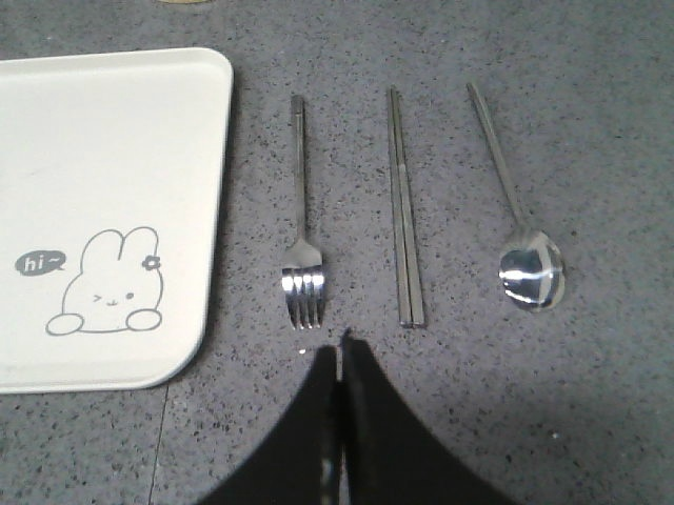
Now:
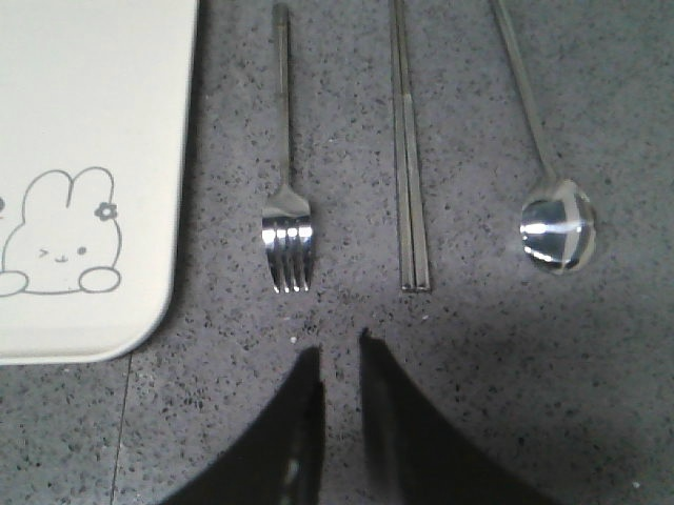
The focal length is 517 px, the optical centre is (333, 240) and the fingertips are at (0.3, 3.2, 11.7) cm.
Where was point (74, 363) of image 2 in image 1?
[120, 390]
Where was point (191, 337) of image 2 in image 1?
[219, 368]
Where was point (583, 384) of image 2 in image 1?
[562, 406]
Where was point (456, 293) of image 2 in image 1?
[447, 328]
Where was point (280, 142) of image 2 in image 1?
[297, 204]
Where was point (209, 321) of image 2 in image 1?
[235, 354]
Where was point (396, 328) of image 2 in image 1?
[396, 359]
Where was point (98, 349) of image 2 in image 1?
[141, 378]
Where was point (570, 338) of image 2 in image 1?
[548, 366]
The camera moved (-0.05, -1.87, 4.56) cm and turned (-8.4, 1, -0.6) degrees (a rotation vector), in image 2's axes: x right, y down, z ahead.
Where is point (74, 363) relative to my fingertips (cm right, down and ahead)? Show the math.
In image 1: (120, 390)
Lens distortion: small
Without the rotation = (120, 390) rotated by (8.4, -1, 0.6) degrees = (115, 309)
Disparity in y = 309 - 363 = -54 px
Pixels from centre = 309 - 240 = 69 px
Depth = (focal length × move down - pixels from centre × move ahead) / disparity = (517 × (-1.87) - 69 × 4.56) / (-54) = (-966.79 - 314.64) / (-54) = -1281.43 / (-54) = 23.7 cm
Right of the camera ≈ -11.7 cm
Down from the camera ≈ 5.6 cm
Offset = (right, down, depth) - fingertips = (-11.7, 5.6, 23.7) - (0.3, 3.2, 11.7) = (-12.0, 2.4, 12.0) cm
Would closing now pinch that exact spot? no
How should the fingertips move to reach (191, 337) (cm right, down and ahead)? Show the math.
In image 1: (219, 368)
Lens distortion: small
Without the rotation = (219, 368) rotated by (8.4, -1, 0.6) degrees = (212, 289)
Disparity in y = 289 - 337 = -48 px
Pixels from centre = 289 - 240 = 49 px
Depth = (focal length × move down - pixels from centre × move ahead) / disparity = (517 × (-1.87) - 49 × 4.56) / (-48) = (-966.79 - 223.44) / (-48) = -1190.23 / (-48) = 24.8 cm
Right of the camera = (x - centre x) × depth / focal length = (191 - 333) × 24.8 / 517 = -6.8 cm
Down from the camera = (y - centre y) × depth / focal length = (337 - 240) × 24.8 / 517 = 4.7 cm
Offset = (right, down, depth) - fingertips = (-6.8, 4.7, 24.8) - (0.3, 3.2, 11.7) = (-7.1, 1.5, 13.1) cm
Would closing now pinch that exact spot? no
